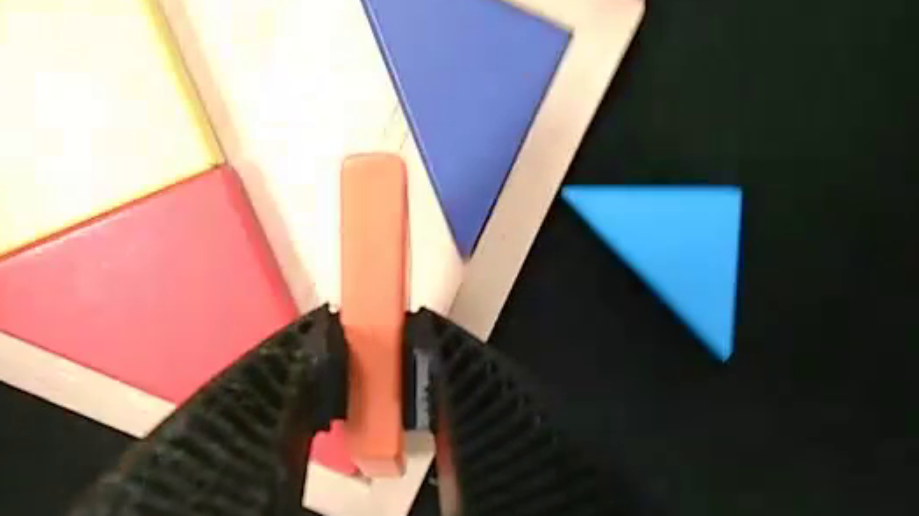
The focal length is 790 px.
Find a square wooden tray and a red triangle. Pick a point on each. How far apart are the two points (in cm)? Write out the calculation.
Square wooden tray: at (590, 11), depth: about 15.3 cm
Red triangle: at (149, 295), depth: about 16.3 cm
Difference in the image plane: about 10.4 cm
Depth difference = 16.3 - 15.3 = 1.0 cm
Distance = sqrt(difference in the image plane^2 + depth difference^2) = sqrt(10.4^2 + 1.0^2) = 10.4 cm
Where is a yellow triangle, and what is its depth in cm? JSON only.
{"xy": [79, 118], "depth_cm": 15.9}
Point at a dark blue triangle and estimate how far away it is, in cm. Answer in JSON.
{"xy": [455, 57], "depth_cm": 15.3}
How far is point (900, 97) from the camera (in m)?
0.158
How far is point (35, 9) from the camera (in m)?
0.155
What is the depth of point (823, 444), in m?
0.170
